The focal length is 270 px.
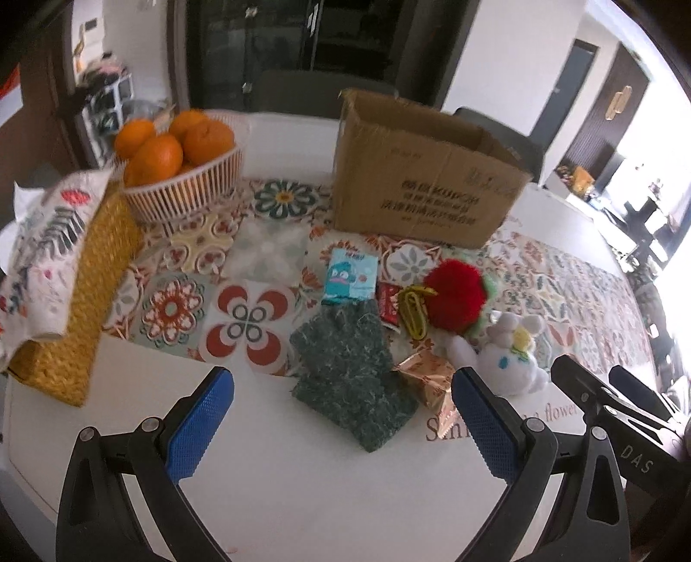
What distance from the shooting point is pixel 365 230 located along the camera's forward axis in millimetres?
338

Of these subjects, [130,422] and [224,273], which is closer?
[130,422]

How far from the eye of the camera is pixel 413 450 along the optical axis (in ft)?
0.706

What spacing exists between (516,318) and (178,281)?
378mm

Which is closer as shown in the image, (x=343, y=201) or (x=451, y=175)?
(x=451, y=175)

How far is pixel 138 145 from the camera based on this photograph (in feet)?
0.923

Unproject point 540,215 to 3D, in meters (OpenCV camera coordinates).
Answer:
(0.486, -0.192, 0.500)

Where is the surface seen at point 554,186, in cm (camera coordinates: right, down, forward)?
(215.5, -109.2, 189.2)

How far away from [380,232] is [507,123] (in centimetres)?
148.9

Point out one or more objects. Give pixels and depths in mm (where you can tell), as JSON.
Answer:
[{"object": "yellow woven box", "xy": [78, 303]}, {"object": "tissue pack", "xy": [352, 277], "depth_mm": 271}, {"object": "white plush", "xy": [514, 359], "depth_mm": 223}]

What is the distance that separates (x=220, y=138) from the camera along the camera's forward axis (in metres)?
0.266

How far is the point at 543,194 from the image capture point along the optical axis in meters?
0.586

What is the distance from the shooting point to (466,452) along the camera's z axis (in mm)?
217

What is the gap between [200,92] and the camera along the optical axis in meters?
1.102

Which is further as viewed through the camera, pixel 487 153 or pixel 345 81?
pixel 345 81

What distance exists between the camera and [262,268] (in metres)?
0.295

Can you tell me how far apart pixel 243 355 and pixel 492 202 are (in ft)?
1.117

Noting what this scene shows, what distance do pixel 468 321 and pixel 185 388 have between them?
29.6cm
